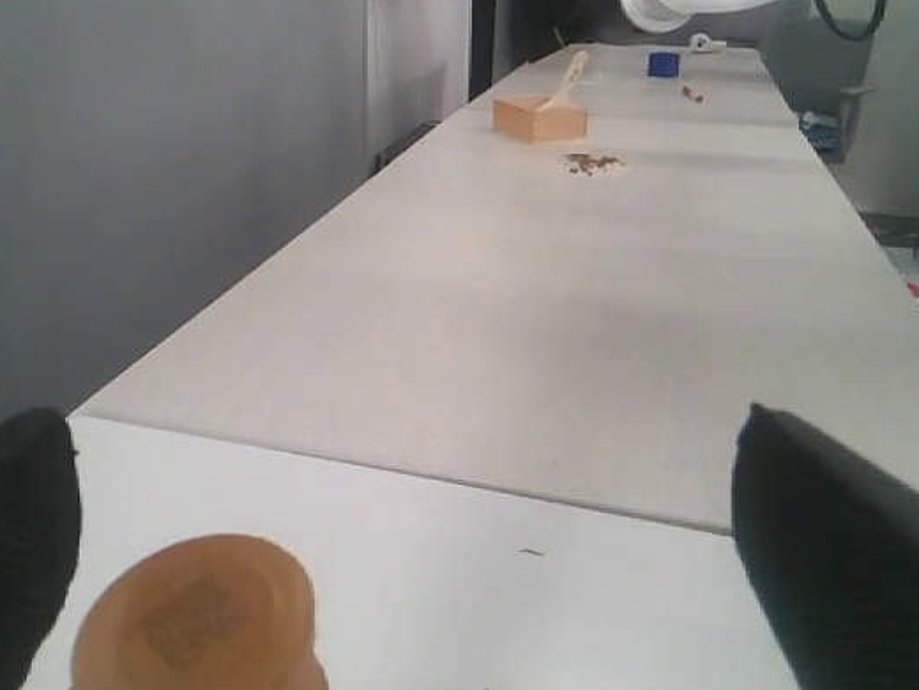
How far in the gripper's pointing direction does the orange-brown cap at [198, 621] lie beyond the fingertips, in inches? 0.4 inches along the approach axis.
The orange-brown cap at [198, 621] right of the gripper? no
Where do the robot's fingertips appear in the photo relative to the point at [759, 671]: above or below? The robot's fingertips appear above the point at [759, 671] in the photo.
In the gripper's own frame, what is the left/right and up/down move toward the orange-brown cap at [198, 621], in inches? You'd move 1.3 inches left and 1.4 inches down.
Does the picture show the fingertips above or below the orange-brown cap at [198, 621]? In the picture, the fingertips are above the orange-brown cap at [198, 621].
